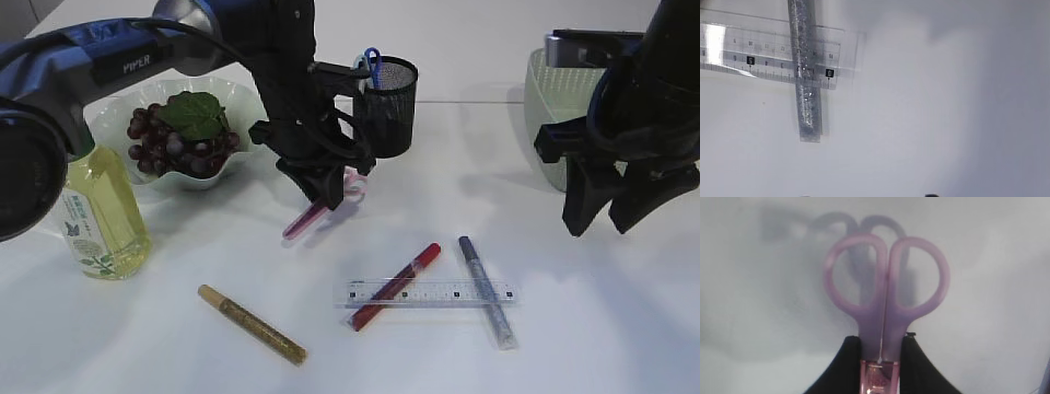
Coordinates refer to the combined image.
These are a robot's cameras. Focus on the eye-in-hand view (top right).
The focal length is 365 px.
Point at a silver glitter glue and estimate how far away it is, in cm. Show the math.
Location: (804, 62)
Edge pixels: (792, 54), (816, 52)
Apparent span = √((816 - 792)² + (54 - 52)²) = 24 px
Physical span ≈ 1.5 cm
Distance from the camera = focal length · physical span / apparent span = 365 · 1.5 / 24 = 22.8 cm
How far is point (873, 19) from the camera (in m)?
0.226
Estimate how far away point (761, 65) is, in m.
0.228
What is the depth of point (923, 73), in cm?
23.4
